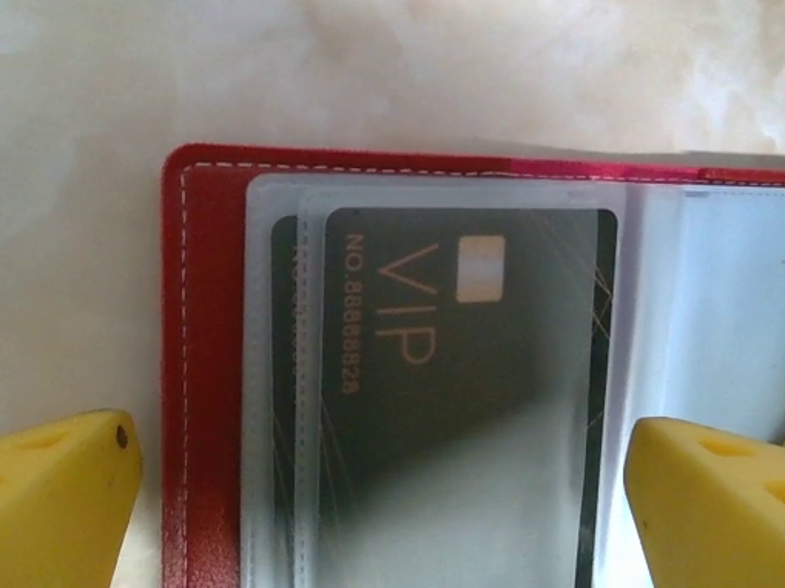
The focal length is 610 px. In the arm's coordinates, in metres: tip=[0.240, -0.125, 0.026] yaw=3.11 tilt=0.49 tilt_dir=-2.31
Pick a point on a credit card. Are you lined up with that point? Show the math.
Credit card: at (466, 357)
Going straight down, the gripper lands at: (372, 428)
Error right in the picture ~ 0.017 m
Error up in the picture ~ 0.011 m
Picture right, in the arm's axes = (cos(yaw), sin(yaw)) = (cos(3.11), sin(3.11)) = (-1.000, 0.032)
Picture up, in the arm's axes = (-sin(yaw), cos(yaw)) = (-0.032, -1.000)
Move = error right * picture right + error up * picture up = 0.017 * (-1.000, 0.032) + 0.011 * (-0.032, -1.000) = (-0.017, -0.010) m
Target = tip + move = (0.240, -0.125) + (-0.017, -0.010) = (0.223, -0.135) m
Distance to move = sqrt((-0.017)**2 + (-0.010)**2) = 0.01972 m
Lined up (within 0.02 m)? 0.01972 < 0.02, so yes
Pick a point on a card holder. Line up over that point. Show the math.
Card holder: at (202, 357)
Going straight down, the gripper lands at: (372, 428)
Error right in the picture ~ -0.026 m
Error up in the picture ~ 0.013 m
Picture right, in the arm's axes = (cos(yaw), sin(yaw)) = (cos(3.11), sin(3.11)) = (-1.000, 0.032)
Picture up, in the arm's axes = (-sin(yaw), cos(yaw)) = (-0.032, -1.000)
Move = error right * picture right + error up * picture up = -0.026 * (-1.000, 0.032) + 0.013 * (-0.032, -1.000) = (0.026, -0.014) m
Target = tip + move = (0.240, -0.125) + (0.026, -0.014) = (0.266, -0.139) m
Distance to move = sqrt(0.026**2 + (-0.014)**2) = 0.030 m
Already lined up (within 0.02 m)? 0.030 >= 0.02, so no
